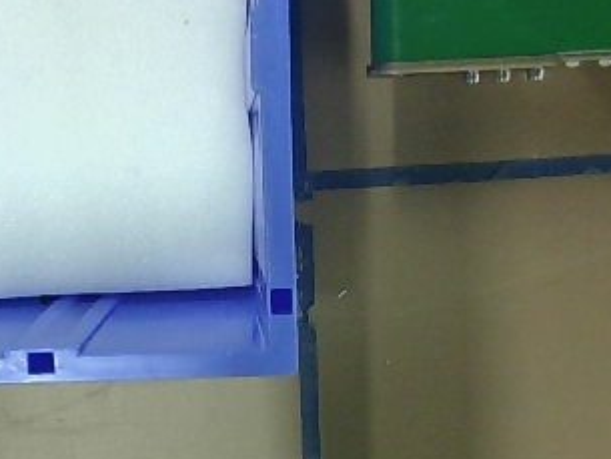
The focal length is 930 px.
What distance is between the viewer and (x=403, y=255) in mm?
499

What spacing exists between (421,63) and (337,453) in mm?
216

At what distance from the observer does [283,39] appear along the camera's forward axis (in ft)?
1.146

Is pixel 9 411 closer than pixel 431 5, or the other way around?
pixel 431 5

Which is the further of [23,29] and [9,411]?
[9,411]

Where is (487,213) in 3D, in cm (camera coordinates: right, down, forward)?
(9.5, -0.8, 50.0)

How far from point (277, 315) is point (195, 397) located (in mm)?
162

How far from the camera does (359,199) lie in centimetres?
49.5

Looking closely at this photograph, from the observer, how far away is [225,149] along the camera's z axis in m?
0.454

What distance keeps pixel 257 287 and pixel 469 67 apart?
137 mm

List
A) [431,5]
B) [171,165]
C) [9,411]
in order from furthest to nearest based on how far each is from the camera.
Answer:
1. [9,411]
2. [171,165]
3. [431,5]

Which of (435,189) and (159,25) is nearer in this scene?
(159,25)

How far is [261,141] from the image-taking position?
0.355m

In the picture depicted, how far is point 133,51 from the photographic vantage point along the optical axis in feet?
1.469

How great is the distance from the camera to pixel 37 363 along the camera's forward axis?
0.350 meters

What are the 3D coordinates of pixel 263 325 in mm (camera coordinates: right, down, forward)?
(-17, 39, 370)

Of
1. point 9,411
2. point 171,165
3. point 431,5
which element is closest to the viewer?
point 431,5

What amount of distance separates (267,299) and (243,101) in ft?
0.437

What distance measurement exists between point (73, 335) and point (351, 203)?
17.8cm

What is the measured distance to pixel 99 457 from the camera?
19.56 inches

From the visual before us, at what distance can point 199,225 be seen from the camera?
455 mm

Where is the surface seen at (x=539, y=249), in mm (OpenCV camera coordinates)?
(123, 11, 504)

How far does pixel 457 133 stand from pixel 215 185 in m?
0.132
